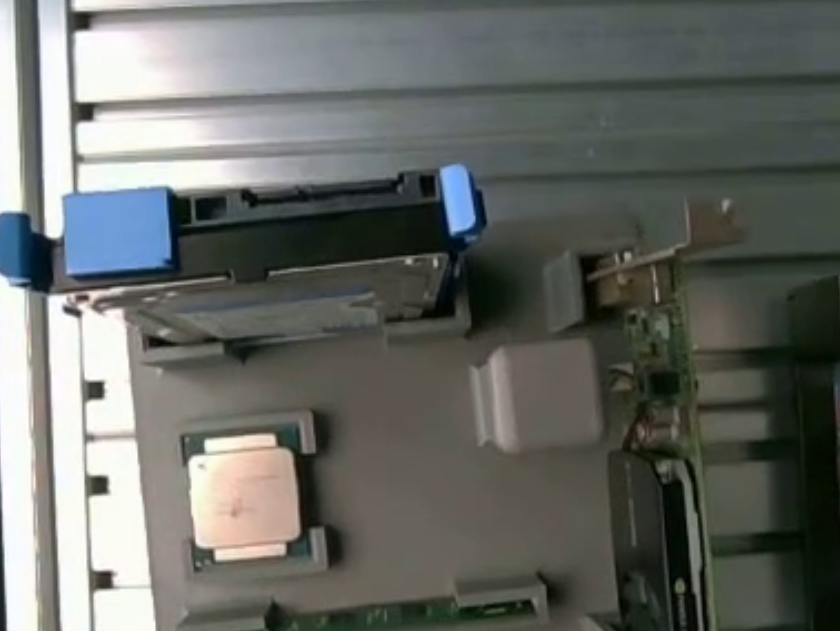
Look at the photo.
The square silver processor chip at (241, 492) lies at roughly 35 centimeters from the camera.
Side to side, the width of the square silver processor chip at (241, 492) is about 4 centimeters.
